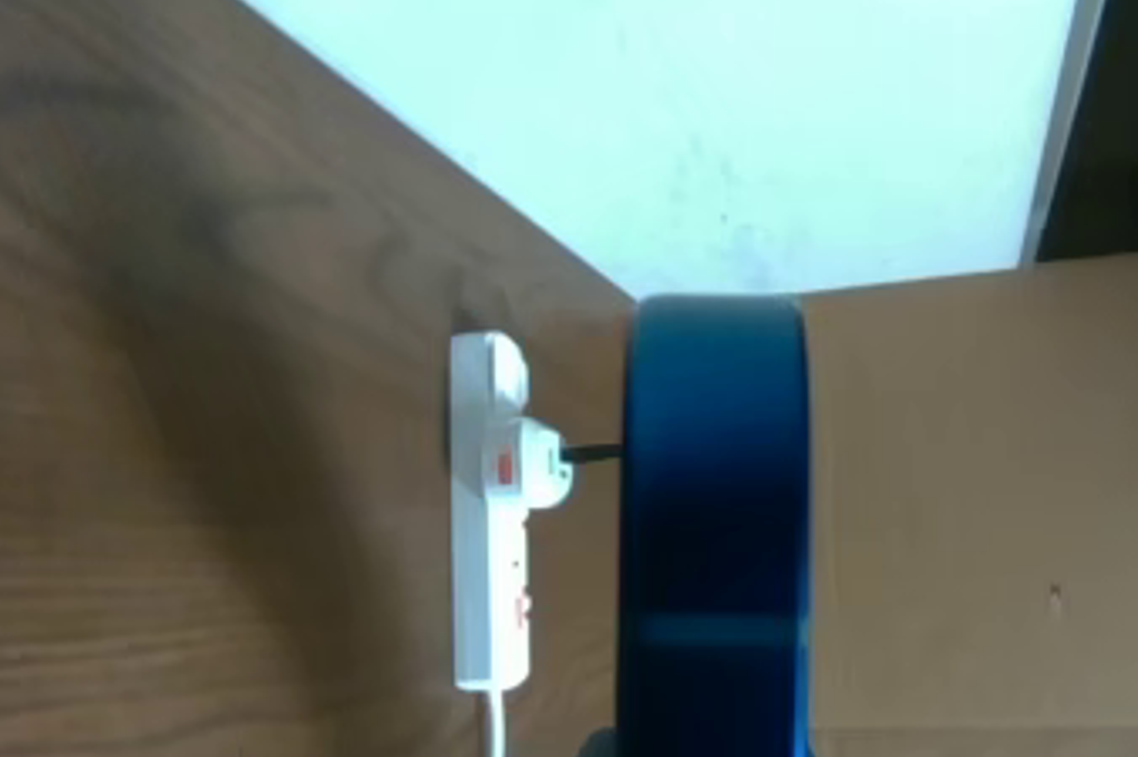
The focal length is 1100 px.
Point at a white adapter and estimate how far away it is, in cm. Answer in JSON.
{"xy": [506, 449], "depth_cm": 61.4}
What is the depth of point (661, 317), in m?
0.07
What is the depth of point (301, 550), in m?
0.48
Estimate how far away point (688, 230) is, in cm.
84.2
